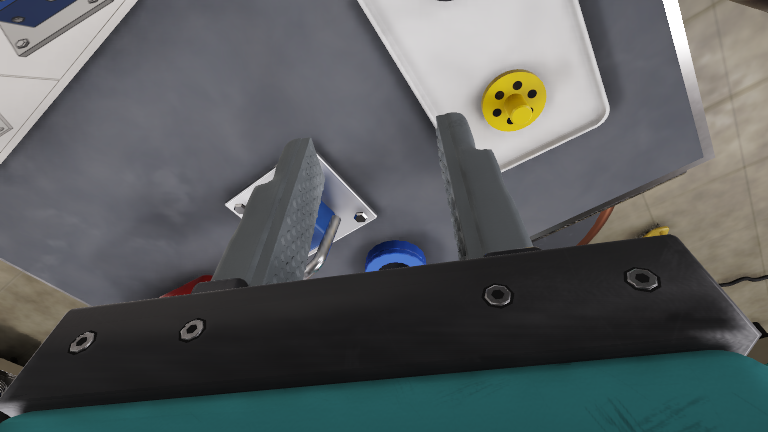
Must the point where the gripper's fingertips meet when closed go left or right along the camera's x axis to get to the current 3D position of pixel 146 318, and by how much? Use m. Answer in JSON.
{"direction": "left", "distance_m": 0.040}

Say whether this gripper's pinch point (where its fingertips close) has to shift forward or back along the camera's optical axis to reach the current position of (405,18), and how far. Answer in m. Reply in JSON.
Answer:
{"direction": "forward", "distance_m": 0.092}

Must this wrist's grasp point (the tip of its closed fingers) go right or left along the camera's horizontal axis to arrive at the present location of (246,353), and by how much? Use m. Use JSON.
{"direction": "left", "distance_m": 0.019}

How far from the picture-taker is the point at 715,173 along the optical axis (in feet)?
4.312

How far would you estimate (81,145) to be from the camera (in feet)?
1.011

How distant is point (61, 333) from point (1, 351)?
9.566ft

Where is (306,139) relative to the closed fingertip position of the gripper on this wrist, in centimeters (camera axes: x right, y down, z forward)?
(-2.6, -0.3, -0.5)

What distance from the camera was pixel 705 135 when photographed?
0.978 ft

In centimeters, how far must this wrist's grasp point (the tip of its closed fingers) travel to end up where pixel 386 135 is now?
15.3

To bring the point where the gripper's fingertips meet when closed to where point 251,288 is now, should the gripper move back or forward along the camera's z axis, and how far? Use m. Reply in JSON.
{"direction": "back", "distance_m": 0.080}

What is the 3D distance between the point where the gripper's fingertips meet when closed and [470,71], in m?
0.147

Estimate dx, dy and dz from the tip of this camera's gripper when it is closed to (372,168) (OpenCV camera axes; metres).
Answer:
(-0.007, -0.013, 0.167)

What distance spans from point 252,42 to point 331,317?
247mm

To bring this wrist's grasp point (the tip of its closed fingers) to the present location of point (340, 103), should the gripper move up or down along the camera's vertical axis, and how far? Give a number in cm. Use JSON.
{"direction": "up", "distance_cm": 5.6}

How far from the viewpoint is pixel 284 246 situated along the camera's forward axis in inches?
4.18

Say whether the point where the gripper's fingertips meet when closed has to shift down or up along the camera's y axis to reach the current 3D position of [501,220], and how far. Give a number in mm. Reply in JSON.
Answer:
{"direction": "down", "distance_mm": 27}

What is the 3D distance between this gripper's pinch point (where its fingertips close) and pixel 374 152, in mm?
160

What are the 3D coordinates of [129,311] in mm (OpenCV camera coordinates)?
(-47, 18, 72)

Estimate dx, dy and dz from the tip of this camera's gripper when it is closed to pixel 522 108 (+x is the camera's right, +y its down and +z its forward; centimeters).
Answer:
(9.2, -4.3, 10.0)
